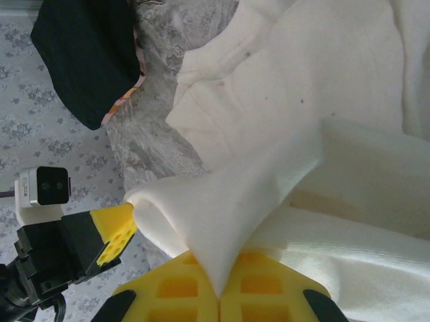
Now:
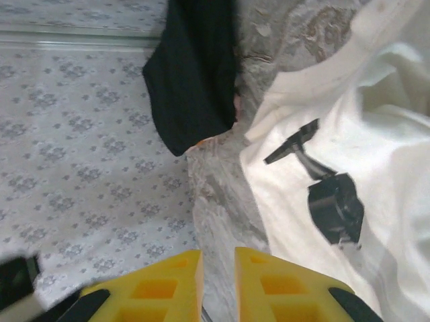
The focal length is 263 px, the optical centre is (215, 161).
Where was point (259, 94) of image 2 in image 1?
[159, 41]
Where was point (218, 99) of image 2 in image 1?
[117, 52]
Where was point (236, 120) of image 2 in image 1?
[142, 73]
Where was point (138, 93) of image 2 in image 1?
[33, 66]
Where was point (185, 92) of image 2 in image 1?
[83, 51]
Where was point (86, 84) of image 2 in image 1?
out of view
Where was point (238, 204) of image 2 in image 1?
[163, 162]
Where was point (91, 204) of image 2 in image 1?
[2, 200]
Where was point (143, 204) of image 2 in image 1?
hidden
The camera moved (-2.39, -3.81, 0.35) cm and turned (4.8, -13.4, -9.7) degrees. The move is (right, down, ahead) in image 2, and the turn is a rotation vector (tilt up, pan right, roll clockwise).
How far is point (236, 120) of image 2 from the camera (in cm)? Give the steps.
In image 1: (142, 73)
Lens distortion: small
Corrected for the turn = (142, 73) rotated by (-4.8, 13.4, 9.7) degrees = (219, 94)
Disparity in y = 94 − 120 = -26 px
Pixels from centre = 94 − 161 = -67 px
Depth = (focal length × move down − pixels from centre × move ahead) / disparity = (263 × (-3.81) − (-67) × 0.35) / (-26) = (-1002.03 − (-23.45)) / (-26) = -978.58 / (-26) = 37.6 cm
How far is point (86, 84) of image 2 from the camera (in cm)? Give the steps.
In image 1: out of view, so can't triangulate
Depth ≈ 58.0 cm
